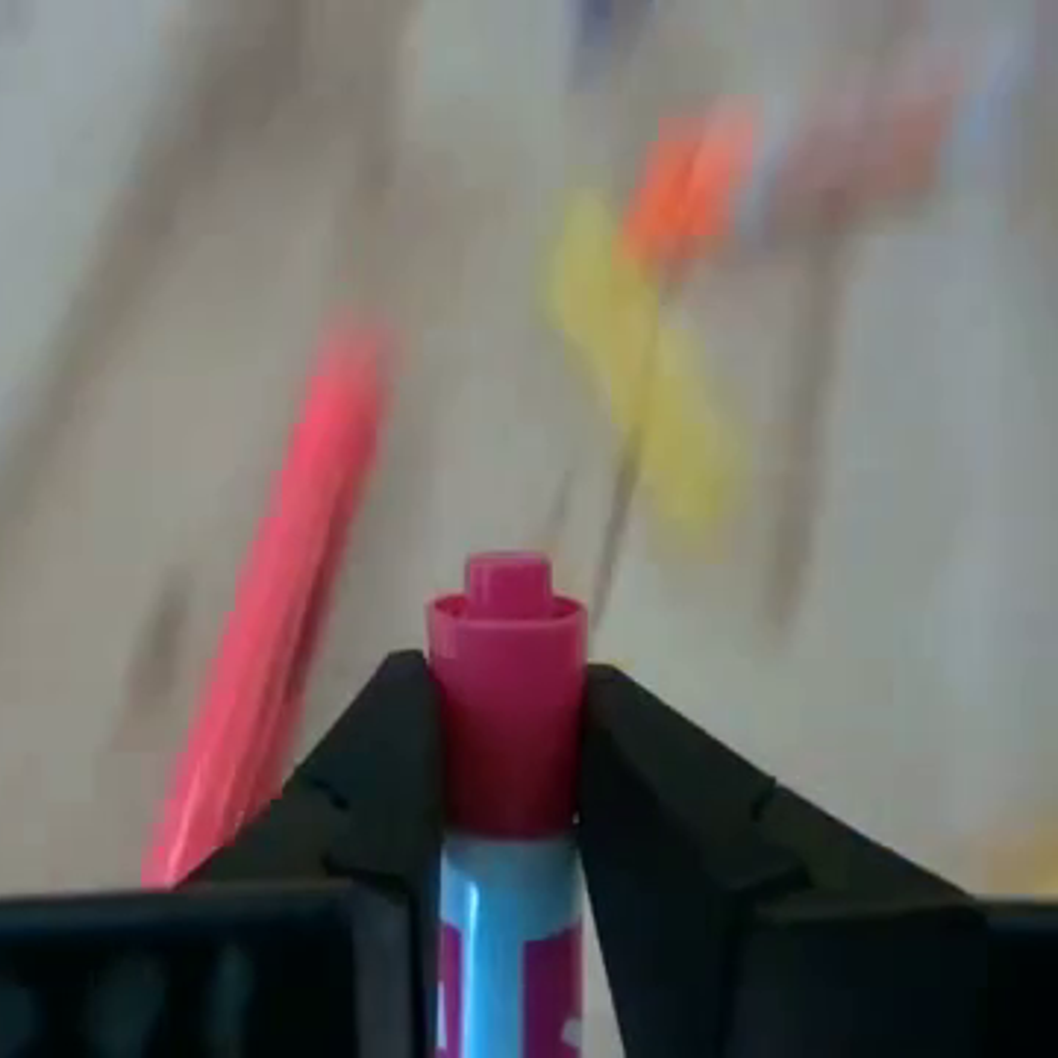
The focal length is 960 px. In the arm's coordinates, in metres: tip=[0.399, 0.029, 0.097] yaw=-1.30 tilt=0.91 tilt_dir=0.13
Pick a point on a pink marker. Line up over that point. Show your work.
Pink marker: pixel (506, 706)
Going straight down, the gripper lands at: (519, 703)
Offset right in the picture ≈ -0.006 m
Offset up in the picture ≈ -0.007 m
Picture right, in the arm's axes = (cos(yaw), sin(yaw)) = (cos(-1.30), sin(-1.30)) = (0.267, -0.964)
Picture up, in the arm's axes = (-sin(yaw), cos(yaw)) = (0.964, 0.267)
Move = offset right × picture right + offset up × picture up = -0.006 × (0.267, -0.964) + (-0.007) × (0.964, 0.267) = (-0.008, 0.004) m
New position = tip + move = (0.399, 0.029) + (-0.008, 0.004) = (0.391, 0.033) m
Distance to move = √((-0.008)² + 0.004²) = 0.009 m
Already lined up (within 0.02 m)? 0.009 < 0.02, so yes
